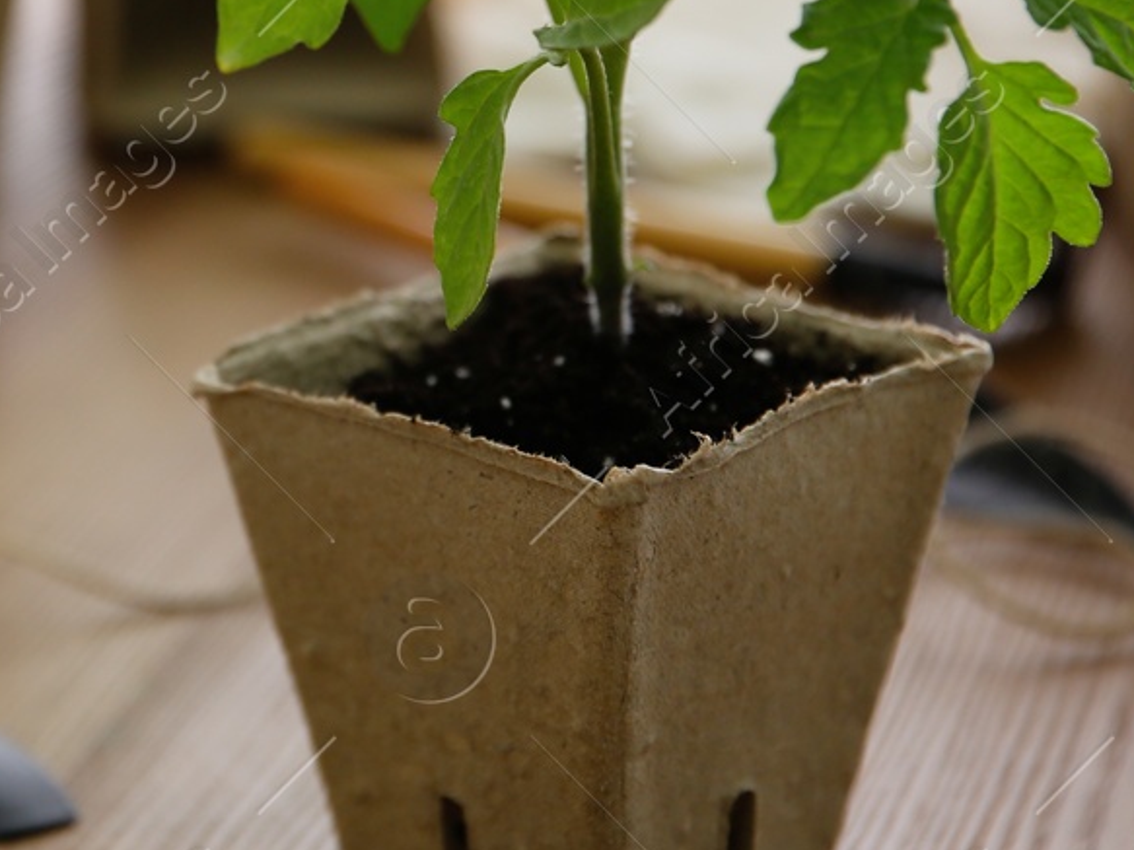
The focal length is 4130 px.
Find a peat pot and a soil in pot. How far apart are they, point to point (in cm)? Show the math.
Peat pot: pixel (586, 623), depth ≈ 48.9 cm
Soil in pot: pixel (596, 380), depth ≈ 51.0 cm
Difference across the image ≈ 2.8 cm
Depth difference = 51.0 - 48.9 = 2.1 cm
Distance = sqrt(difference across the image^2 + depth difference^2) = sqrt(2.8^2 + 2.1^2) = 3.5 cm
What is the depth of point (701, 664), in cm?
50.0
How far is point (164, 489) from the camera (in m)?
0.67
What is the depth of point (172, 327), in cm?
74.0
